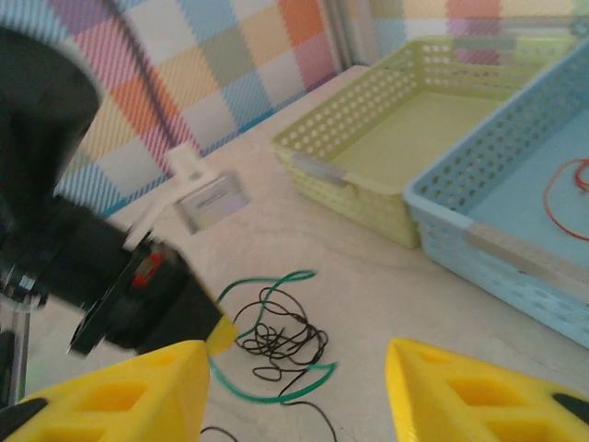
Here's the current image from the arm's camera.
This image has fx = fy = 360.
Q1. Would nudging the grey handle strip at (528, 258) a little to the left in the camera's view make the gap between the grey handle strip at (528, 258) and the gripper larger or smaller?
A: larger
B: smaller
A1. B

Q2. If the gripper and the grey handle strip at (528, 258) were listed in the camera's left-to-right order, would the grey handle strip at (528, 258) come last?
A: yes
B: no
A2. A

